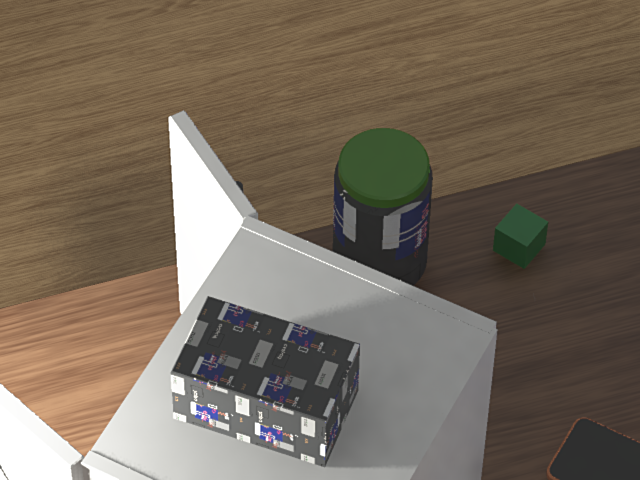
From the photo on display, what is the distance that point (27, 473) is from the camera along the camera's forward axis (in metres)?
2.052

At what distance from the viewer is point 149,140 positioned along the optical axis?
3693mm

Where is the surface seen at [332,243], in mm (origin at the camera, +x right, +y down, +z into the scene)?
(11, 3, 2439)

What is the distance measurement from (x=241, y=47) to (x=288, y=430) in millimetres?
1886

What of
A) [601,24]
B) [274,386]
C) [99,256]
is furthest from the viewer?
[601,24]

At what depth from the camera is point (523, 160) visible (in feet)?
12.068

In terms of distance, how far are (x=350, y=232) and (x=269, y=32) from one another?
1.501 m

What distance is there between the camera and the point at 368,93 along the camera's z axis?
12.286 ft

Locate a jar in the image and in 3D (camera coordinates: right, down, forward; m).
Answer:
[383, 203], at (0.054, -0.031, 2.292)

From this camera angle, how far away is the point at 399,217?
230.6 cm

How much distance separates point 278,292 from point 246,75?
171.9 centimetres

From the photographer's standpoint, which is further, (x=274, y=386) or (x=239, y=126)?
(x=239, y=126)

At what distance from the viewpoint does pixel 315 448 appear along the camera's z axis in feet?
6.422

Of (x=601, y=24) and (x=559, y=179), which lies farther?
(x=601, y=24)

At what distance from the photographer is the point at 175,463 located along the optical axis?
197.6 cm

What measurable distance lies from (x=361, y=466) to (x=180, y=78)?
183.8 cm

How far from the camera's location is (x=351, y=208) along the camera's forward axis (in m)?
2.309

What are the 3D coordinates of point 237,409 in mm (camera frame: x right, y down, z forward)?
(-60, 122, 1954)
